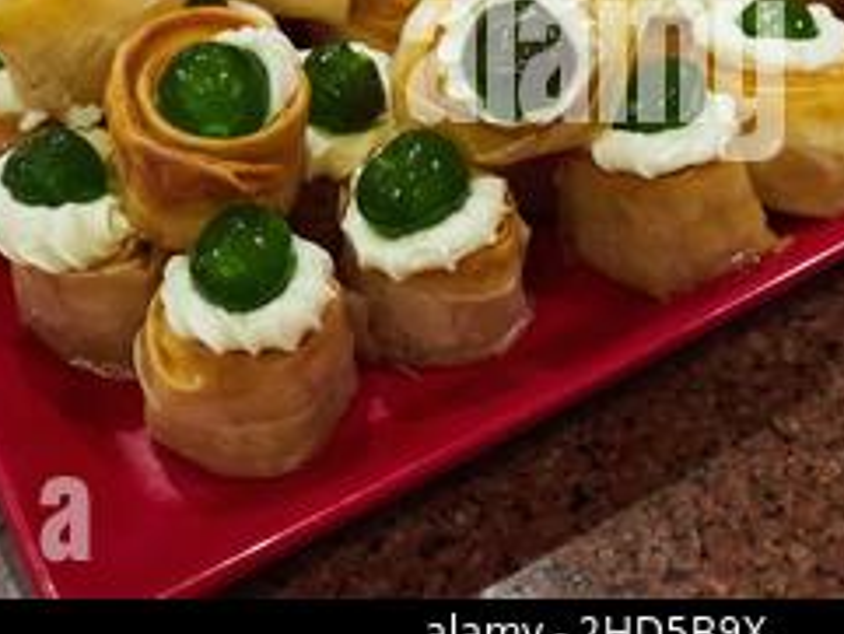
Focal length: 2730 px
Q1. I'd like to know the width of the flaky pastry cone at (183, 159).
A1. 4.5 cm

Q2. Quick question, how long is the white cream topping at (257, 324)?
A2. 3.9 cm

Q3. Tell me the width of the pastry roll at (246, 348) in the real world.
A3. 4.9 cm

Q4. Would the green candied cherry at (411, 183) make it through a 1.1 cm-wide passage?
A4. nope

